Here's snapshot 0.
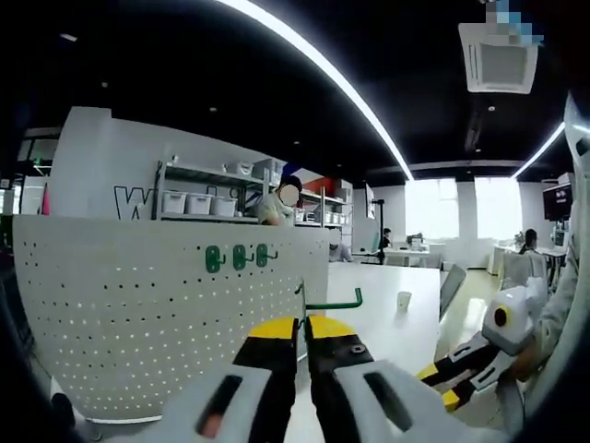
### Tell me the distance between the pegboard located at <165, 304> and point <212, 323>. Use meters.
0.09 m

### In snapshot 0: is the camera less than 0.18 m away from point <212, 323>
no

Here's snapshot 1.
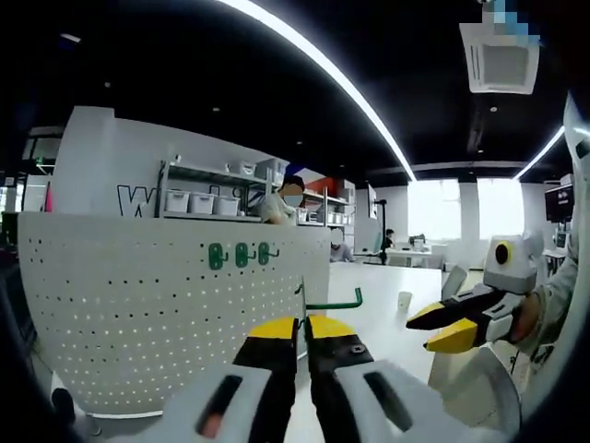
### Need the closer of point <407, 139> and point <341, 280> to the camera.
point <341, 280>

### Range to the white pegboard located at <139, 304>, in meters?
0.19 m

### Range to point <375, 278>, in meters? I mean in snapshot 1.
1.37 m

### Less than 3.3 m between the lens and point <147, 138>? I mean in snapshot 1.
yes

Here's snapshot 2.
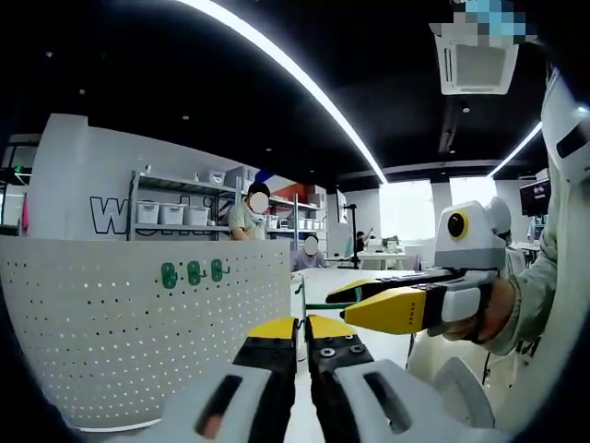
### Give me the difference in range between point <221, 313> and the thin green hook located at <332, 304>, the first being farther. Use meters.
0.21 m

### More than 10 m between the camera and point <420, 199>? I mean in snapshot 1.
no

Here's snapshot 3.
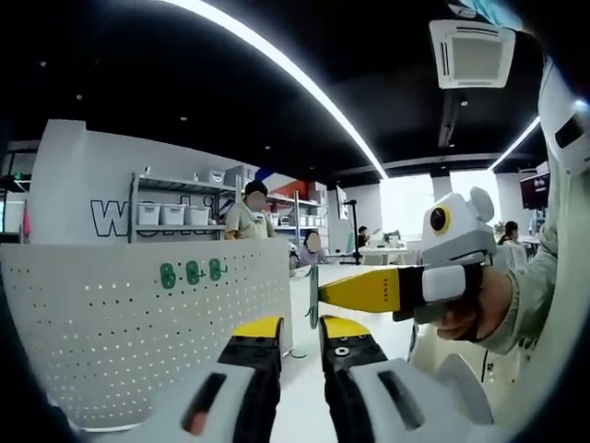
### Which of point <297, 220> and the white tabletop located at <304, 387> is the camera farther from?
point <297, 220>

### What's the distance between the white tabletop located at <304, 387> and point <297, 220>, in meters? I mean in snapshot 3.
3.27 m

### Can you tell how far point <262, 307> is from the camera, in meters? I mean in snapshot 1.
0.37 m

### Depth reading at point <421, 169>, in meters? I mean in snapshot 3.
4.85 m

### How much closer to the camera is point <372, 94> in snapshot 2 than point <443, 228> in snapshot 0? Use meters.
2.47 m

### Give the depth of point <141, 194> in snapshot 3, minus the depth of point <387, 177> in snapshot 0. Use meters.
-3.48 m

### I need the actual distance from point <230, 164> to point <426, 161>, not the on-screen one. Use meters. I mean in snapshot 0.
4.70 m

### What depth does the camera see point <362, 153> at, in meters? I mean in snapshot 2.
3.38 m

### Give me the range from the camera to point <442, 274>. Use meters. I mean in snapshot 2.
0.13 m

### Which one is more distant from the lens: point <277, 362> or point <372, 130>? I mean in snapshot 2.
point <372, 130>

